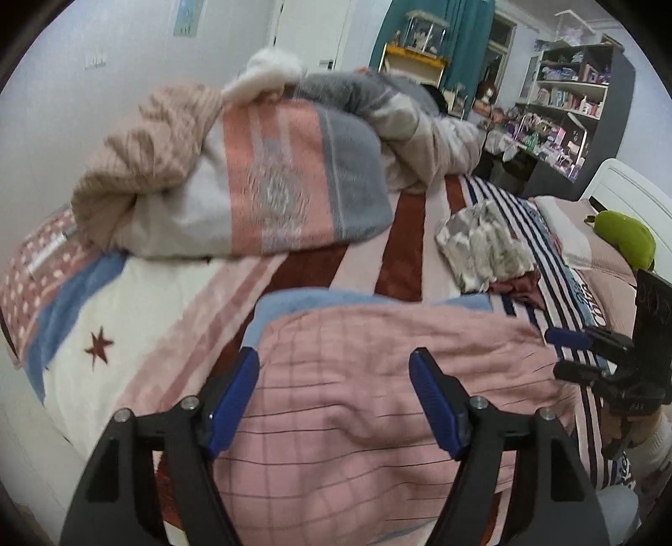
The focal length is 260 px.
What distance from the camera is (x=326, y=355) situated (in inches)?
5.84

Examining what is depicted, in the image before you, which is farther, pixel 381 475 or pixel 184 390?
pixel 184 390

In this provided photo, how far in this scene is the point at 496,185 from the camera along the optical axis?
73.49 inches

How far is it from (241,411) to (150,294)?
0.268 metres

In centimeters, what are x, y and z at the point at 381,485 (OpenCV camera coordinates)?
(2.6, 11.0, 10.6)

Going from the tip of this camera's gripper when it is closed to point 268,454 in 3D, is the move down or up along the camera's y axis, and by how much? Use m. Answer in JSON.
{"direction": "down", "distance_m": 0.046}

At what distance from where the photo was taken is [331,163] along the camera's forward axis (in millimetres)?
383

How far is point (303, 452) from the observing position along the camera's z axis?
0.341 ft

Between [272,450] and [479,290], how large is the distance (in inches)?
17.06

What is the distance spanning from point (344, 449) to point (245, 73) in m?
0.454

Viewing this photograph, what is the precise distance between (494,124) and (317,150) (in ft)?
8.876

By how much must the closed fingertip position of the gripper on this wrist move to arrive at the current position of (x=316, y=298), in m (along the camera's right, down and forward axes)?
(-0.017, -0.019, 0.128)

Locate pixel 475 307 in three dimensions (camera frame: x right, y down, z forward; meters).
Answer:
(0.149, 0.026, 0.241)

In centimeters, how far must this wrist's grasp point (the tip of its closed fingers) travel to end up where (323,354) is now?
2.1

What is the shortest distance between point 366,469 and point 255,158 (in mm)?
376

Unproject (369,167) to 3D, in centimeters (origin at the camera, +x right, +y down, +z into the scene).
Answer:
(6.5, -21.1, 43.6)

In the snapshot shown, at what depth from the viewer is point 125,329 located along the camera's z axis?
22.1 centimetres

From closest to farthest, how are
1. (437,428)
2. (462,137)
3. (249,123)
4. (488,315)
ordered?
(437,428), (488,315), (249,123), (462,137)

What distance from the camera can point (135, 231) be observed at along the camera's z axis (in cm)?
27.8

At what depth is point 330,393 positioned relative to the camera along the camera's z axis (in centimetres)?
12.3

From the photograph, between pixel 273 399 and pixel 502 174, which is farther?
pixel 502 174

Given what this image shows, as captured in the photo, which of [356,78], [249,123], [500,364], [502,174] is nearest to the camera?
[500,364]

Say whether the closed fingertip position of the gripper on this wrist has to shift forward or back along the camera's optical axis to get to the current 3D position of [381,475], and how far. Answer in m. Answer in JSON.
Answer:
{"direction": "back", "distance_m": 0.020}

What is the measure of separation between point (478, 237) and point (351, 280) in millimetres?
297

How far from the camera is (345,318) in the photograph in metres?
0.181

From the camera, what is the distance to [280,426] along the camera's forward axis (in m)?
0.111

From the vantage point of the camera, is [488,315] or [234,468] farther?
[488,315]
